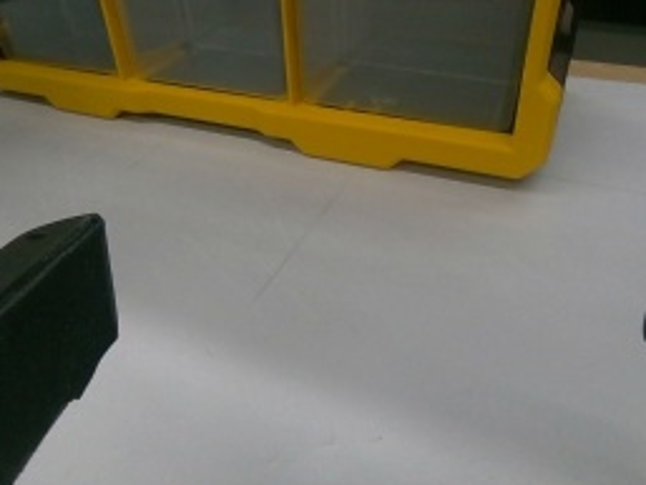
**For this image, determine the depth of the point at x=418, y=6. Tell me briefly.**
Estimated at 24.4 centimetres.

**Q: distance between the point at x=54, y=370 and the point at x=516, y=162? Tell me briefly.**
Just about 22.6 centimetres.

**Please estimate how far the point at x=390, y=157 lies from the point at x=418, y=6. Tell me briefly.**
Around 7.5 centimetres.

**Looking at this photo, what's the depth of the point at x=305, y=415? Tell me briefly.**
About 17.5 centimetres.

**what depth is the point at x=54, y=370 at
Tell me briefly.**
The point at x=54, y=370 sits about 7.6 centimetres away.

